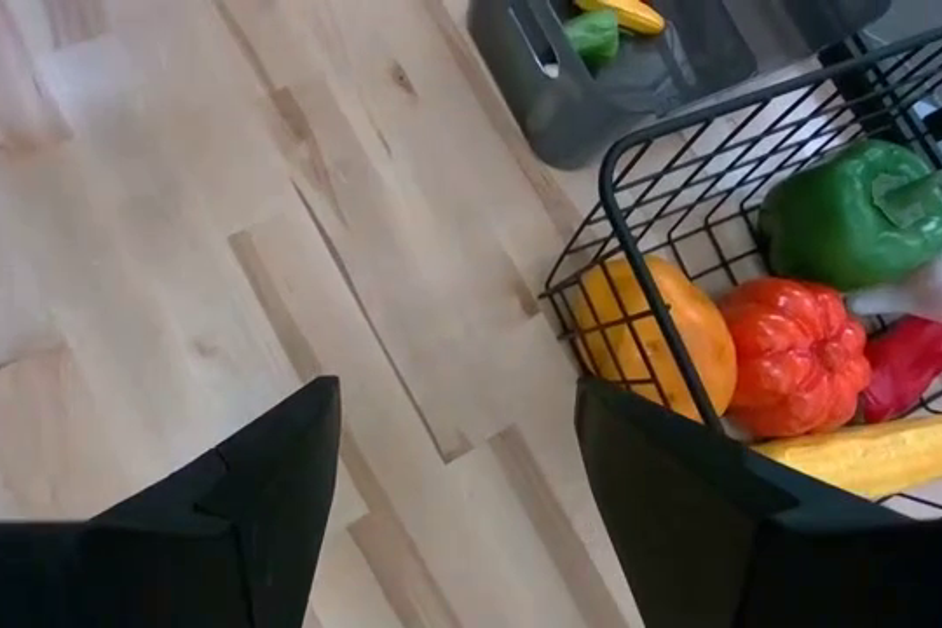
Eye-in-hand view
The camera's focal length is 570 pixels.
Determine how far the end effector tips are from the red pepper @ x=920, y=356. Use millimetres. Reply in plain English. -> The distance separating the red pepper @ x=920, y=356 from the fingertips is 331 millimetres.
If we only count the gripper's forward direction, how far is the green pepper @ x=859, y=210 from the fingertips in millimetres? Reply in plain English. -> Ignoring sideways offset, the green pepper @ x=859, y=210 is ahead of the fingertips along the gripper's pointing direction by 180 millimetres.
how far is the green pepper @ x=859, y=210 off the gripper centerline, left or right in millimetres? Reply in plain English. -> Centering the tool tip on the green pepper @ x=859, y=210 calls for a sideways translation of 205 millimetres right.
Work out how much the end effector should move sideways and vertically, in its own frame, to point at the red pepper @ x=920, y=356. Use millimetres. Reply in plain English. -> In the gripper's own frame, pointing the fingers straight at the red pepper @ x=920, y=356 calls for a shift of 265 millimetres right and 76 millimetres down.
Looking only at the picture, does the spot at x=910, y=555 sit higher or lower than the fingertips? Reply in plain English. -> In the picture, the spot at x=910, y=555 appears lower than the fingertips.
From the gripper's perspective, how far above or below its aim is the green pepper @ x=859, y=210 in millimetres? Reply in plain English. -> The gripper-frame vertical offset from the gripper line to the green pepper @ x=859, y=210 comes out to 5 millimetres up.
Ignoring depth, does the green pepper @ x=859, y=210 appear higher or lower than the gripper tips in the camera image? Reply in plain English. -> The green pepper @ x=859, y=210 is higher in the camera image.
